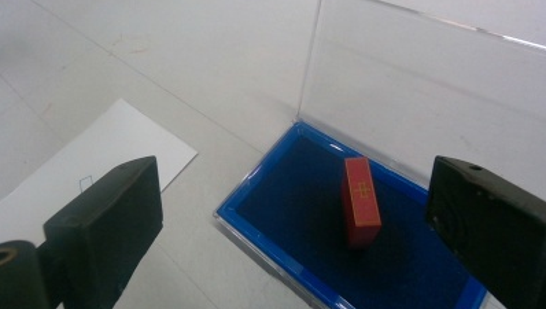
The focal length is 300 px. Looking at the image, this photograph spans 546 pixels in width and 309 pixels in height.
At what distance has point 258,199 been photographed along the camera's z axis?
0.589 feet

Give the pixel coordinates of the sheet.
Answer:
[92,173]

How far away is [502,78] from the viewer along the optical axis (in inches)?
8.53

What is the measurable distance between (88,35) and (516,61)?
0.41m

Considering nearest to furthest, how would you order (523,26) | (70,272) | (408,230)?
1. (70,272)
2. (408,230)
3. (523,26)

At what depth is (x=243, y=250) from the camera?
181 mm

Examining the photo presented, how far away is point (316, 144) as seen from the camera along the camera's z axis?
19.4 centimetres

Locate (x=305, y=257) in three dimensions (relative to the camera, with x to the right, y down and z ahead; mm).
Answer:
(17, 54, 159)

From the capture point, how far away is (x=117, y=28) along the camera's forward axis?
32.8cm

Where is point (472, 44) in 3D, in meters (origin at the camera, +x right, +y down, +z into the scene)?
(0.158, -0.087, 0.238)

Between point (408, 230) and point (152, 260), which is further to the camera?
point (152, 260)

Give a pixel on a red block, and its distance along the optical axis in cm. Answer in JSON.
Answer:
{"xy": [361, 201], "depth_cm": 12.5}

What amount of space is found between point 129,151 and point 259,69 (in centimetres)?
12.8

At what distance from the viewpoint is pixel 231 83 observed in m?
0.26

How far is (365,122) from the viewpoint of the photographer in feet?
0.70

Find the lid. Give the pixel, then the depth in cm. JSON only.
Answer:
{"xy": [414, 105], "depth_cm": 21.7}

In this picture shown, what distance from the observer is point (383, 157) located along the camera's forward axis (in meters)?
0.20

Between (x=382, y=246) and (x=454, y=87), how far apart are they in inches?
5.44

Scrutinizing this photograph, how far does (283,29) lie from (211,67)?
0.256ft

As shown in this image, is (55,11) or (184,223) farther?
(55,11)
